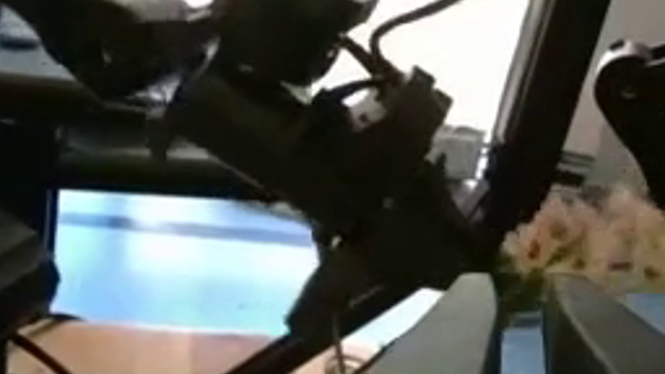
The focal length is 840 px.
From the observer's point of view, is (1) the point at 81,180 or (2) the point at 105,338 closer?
(2) the point at 105,338

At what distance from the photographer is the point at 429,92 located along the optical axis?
0.468 meters

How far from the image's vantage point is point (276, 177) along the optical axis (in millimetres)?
485

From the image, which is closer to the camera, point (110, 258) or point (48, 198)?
point (48, 198)

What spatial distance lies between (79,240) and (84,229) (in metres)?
0.070

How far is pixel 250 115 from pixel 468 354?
1.321 ft

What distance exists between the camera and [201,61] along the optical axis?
472mm

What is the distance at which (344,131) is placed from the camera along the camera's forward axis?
0.477 m

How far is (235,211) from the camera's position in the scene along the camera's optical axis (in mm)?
2902

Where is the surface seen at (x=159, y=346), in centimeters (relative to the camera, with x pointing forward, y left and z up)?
(75.8, 14.7, -13.8)

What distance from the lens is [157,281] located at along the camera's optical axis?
2.444 meters

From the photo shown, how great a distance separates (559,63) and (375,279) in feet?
0.611

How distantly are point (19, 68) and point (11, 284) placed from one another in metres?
0.407

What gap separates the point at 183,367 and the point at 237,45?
36.1cm

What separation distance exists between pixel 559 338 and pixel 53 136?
0.940m

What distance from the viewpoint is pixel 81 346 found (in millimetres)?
742

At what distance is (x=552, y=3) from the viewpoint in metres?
0.526

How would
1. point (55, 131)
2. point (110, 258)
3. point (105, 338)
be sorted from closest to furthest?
point (105, 338) < point (55, 131) < point (110, 258)

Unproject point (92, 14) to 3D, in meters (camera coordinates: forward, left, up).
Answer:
(0.478, 0.130, 0.095)

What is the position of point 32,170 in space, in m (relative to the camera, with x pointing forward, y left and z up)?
(0.979, 0.327, 0.019)

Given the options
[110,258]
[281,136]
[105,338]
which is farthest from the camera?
[110,258]

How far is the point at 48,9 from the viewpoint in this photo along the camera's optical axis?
0.492 metres

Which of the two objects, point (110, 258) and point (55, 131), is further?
point (110, 258)
